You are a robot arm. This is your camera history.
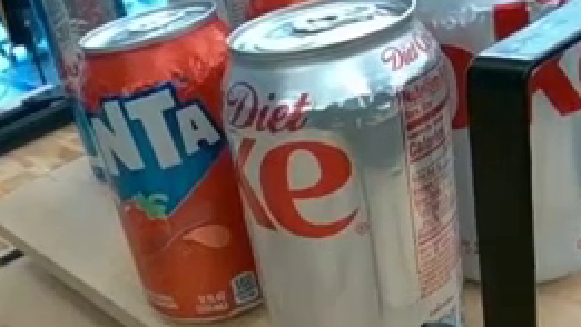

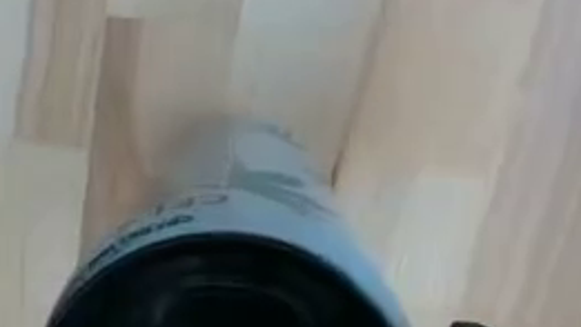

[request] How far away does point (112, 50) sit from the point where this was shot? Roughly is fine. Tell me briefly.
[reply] 26 cm from the camera.
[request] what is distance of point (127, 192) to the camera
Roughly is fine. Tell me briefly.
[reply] Its depth is about 27 cm.
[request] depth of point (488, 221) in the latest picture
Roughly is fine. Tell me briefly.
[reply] Point (488, 221) in the latest picture sits about 27 cm away.
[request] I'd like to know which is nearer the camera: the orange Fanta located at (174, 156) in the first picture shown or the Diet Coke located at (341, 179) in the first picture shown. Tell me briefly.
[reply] The Diet Coke, I think.
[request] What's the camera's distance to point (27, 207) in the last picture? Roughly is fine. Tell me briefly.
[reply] It's 27 cm away.
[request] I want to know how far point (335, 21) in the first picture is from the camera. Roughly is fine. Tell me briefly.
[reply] Roughly 22 cm from the viewpoint.
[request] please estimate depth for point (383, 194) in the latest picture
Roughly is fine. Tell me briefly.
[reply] Depth: 27 cm.
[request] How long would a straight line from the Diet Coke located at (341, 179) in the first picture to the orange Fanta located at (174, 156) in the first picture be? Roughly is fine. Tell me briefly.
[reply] Looks like 8 cm.
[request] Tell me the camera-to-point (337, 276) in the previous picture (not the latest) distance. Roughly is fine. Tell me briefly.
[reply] 23 cm, roughly.
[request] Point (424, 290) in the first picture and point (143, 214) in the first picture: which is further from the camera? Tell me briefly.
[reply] The farther one is point (143, 214) in the first picture.
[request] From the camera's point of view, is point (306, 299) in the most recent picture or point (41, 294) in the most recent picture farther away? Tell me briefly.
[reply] Point (41, 294) in the most recent picture is further away.
